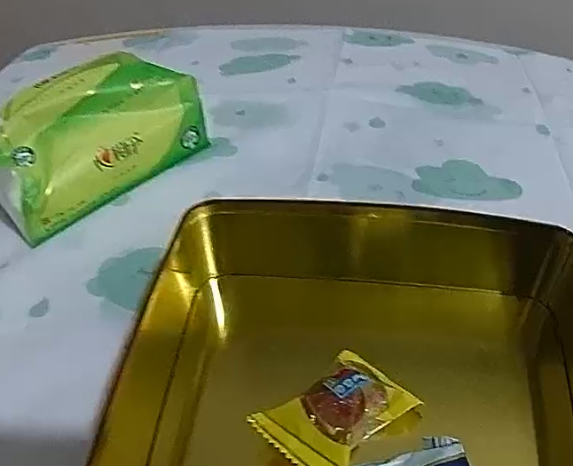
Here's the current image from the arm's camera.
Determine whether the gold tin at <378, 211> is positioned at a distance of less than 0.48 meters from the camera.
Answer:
yes
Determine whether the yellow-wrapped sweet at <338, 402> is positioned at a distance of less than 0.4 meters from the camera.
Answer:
yes
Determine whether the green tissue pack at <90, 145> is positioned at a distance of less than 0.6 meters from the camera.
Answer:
yes
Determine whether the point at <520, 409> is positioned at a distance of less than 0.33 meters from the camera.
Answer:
yes
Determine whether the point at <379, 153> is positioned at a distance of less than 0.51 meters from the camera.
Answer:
yes
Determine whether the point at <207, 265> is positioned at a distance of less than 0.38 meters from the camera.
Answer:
yes
